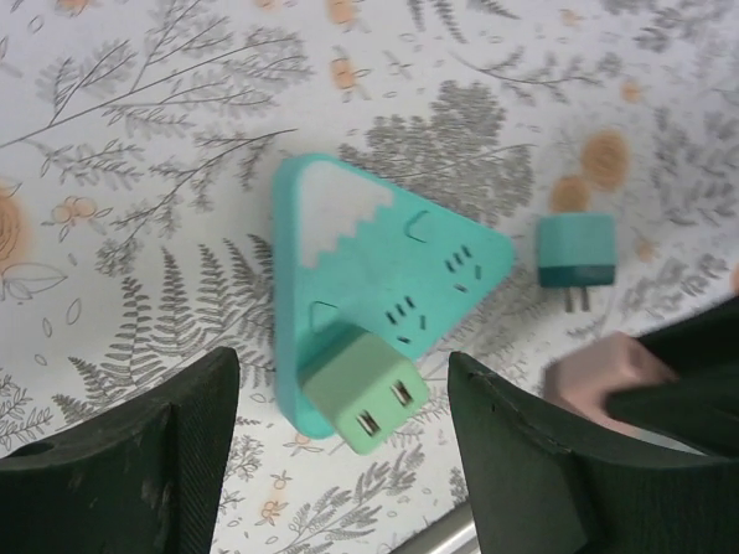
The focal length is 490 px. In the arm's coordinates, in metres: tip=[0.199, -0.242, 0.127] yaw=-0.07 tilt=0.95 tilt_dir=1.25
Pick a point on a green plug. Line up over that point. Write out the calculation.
Green plug: at (365, 394)
Where the gripper would land: (288, 345)
Error right in the picture ≈ 0.021 m
Error up in the picture ≈ -0.018 m
Picture right, in the arm's axes = (cos(yaw), sin(yaw)) = (cos(-0.07), sin(-0.07)) = (0.998, -0.070)
Picture up, in the arm's axes = (-sin(yaw), cos(yaw)) = (0.070, 0.998)
Move = error right * picture right + error up * picture up = 0.021 * (0.998, -0.070) + (-0.018) * (0.070, 0.998) = (0.020, -0.019) m
New position = tip + move = (0.199, -0.242) + (0.020, -0.019) = (0.219, -0.261) m
Distance to move = sqrt(0.020^2 + (-0.019)^2) = 0.028 m
Lined up to begin with (within 0.02 m)? 0.028 >= 0.02, so no
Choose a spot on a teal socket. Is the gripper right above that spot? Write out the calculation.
Teal socket: at (380, 254)
Where the gripper would land: (288, 345)
Error right in the picture ≈ 0.044 m
Error up in the picture ≈ 0.043 m
Picture right, in the arm's axes = (cos(yaw), sin(yaw)) = (cos(-0.07), sin(-0.07)) = (0.998, -0.070)
Picture up, in the arm's axes = (-sin(yaw), cos(yaw)) = (0.070, 0.998)
Move = error right * picture right + error up * picture up = 0.044 * (0.998, -0.070) + 0.043 * (0.070, 0.998) = (0.047, 0.040) m
New position = tip + move = (0.199, -0.242) + (0.047, 0.040) = (0.246, -0.202) m
Distance to move = sqrt(0.047^2 + 0.040^2) = 0.062 m
Lined up (within 0.02 m)? 0.062 >= 0.02, so no
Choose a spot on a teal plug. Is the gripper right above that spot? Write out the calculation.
Teal plug: at (575, 252)
Where the gripper would land: (288, 345)
Error right in the picture ≈ 0.174 m
Error up in the picture ≈ 0.051 m
Picture right, in the arm's axes = (cos(yaw), sin(yaw)) = (cos(-0.07), sin(-0.07)) = (0.998, -0.070)
Picture up, in the arm's axes = (-sin(yaw), cos(yaw)) = (0.070, 0.998)
Move = error right * picture right + error up * picture up = 0.174 * (0.998, -0.070) + 0.051 * (0.070, 0.998) = (0.177, 0.039) m
New position = tip + move = (0.199, -0.242) + (0.177, 0.039) = (0.376, -0.203) m
Distance to move = sqrt(0.177^2 + 0.039^2) = 0.181 m
Lined up (within 0.02 m)? 0.181 >= 0.02, so no
